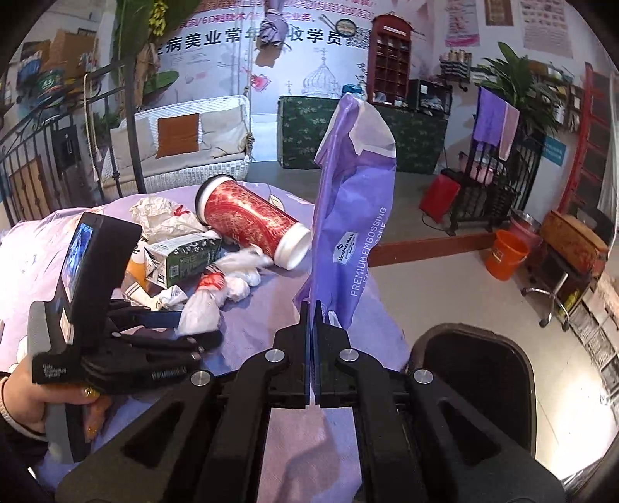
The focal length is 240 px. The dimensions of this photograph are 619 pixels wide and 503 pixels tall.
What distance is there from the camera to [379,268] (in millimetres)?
1346

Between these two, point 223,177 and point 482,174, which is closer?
point 223,177

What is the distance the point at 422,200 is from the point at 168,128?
7.240 feet

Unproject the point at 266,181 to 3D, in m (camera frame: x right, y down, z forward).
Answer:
(-0.397, -0.618, 2.043)

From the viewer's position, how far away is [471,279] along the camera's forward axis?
1276 mm

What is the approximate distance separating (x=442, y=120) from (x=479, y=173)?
5.097ft

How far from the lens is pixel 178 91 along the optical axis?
6.126 feet

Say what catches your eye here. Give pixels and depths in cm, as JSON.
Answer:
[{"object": "purple plastic wrapper", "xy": [356, 217], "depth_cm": 12.3}, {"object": "bag", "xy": [200, 314], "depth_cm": 21.5}, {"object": "black bin", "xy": [475, 371], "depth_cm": 29.0}]

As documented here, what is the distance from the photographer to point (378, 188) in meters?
0.121

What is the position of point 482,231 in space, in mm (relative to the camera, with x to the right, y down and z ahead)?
(1333, -147, 1502)

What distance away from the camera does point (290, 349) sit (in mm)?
86

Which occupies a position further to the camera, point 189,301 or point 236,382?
point 189,301

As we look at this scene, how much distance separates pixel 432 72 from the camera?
214.6 centimetres

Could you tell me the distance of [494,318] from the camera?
1.007 metres

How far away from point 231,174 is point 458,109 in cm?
262.7

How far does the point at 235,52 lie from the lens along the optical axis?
5.830 ft

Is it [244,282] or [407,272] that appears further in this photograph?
[407,272]

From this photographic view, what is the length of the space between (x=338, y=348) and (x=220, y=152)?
1.572m
